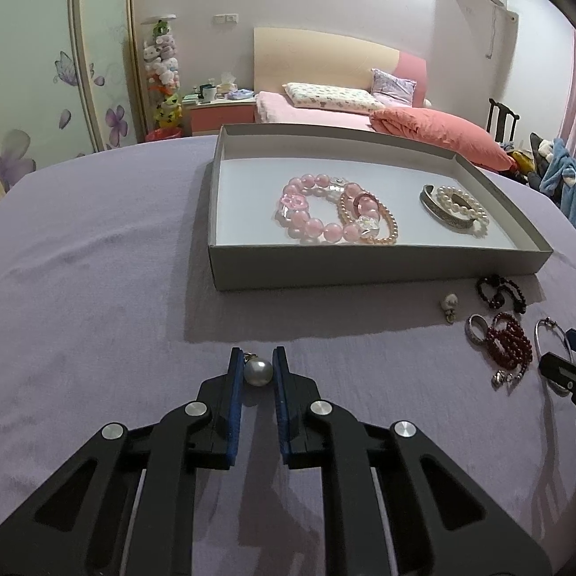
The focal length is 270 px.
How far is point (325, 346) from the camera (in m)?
0.133
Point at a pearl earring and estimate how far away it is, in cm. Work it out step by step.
Pixel: (258, 371)
Edges: (257, 387), (259, 357)
Span in the image = sqrt((259 - 257)**2 + (387 - 357)**2) = 30 px
Physical span ~ 1.3 cm
Distance from the camera = focal length * physical span / span in the image = 270 * 1.3 / 30 = 11.7 cm
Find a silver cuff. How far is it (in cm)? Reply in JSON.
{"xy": [443, 213], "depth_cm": 20.5}
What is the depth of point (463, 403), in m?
0.108
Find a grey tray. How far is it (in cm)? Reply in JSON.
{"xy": [370, 269], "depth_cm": 14.6}
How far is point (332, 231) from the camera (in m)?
0.172
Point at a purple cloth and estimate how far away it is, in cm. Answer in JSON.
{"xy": [60, 288], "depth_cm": 15.4}
